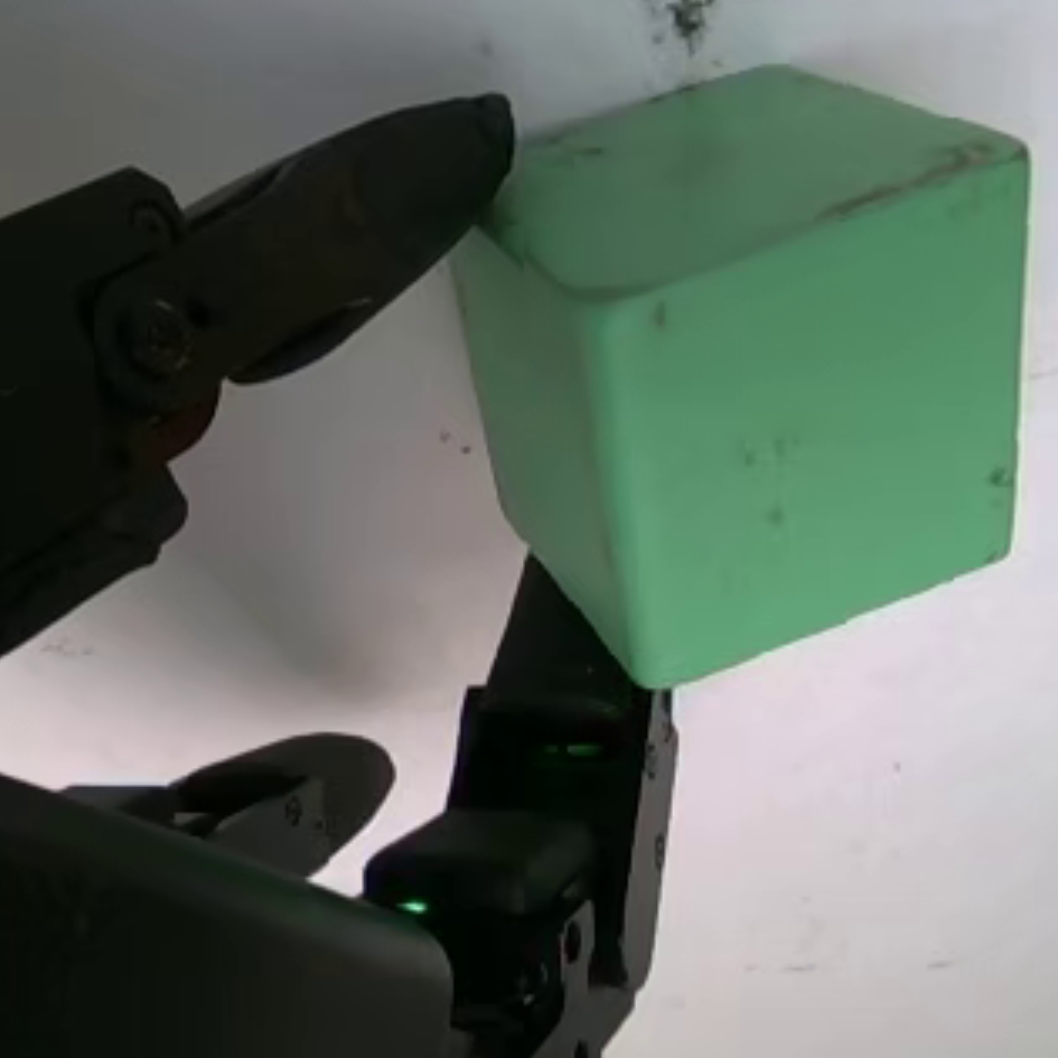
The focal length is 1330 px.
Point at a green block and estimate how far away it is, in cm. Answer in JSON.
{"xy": [747, 290], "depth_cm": 12.2}
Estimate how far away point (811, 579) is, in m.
0.146
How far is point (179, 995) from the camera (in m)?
0.074
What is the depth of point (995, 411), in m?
0.140
